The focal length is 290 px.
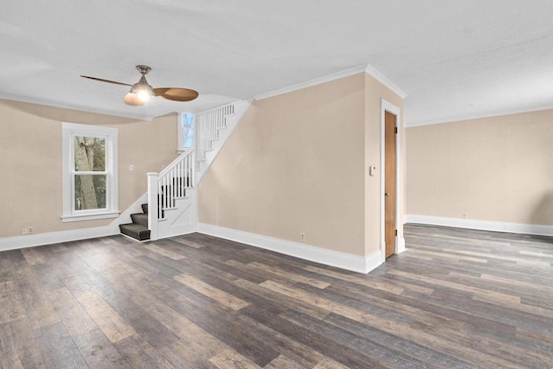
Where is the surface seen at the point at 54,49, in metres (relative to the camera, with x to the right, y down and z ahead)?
(-2.36, -1.44, 3.00)

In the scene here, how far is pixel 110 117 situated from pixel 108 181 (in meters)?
1.33

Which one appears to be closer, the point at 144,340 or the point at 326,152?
the point at 144,340

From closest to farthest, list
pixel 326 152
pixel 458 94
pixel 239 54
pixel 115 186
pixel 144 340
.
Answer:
pixel 144 340
pixel 239 54
pixel 326 152
pixel 458 94
pixel 115 186

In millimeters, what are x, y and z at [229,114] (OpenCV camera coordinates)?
(-951, -1427, 5766)

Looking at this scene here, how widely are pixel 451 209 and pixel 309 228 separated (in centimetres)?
432

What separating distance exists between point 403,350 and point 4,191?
20.1 feet

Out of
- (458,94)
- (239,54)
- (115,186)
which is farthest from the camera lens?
(115,186)

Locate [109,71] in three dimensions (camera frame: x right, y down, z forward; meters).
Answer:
(-2.12, -1.44, 3.60)

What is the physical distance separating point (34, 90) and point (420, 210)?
8.15m

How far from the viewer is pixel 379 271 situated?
3.71 m

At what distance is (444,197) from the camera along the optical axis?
22.1 ft

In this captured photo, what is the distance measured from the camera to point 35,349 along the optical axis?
6.84 feet

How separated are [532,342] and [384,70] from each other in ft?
10.2

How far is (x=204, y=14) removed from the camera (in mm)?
2386

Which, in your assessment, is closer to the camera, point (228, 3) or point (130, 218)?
point (228, 3)

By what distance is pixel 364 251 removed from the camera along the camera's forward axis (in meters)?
3.65

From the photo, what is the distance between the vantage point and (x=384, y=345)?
2.13 m

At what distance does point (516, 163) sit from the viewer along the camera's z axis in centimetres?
583

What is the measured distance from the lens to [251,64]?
3473 millimetres

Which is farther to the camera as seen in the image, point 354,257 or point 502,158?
point 502,158

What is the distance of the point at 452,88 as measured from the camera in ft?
14.5

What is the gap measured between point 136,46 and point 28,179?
12.2 feet
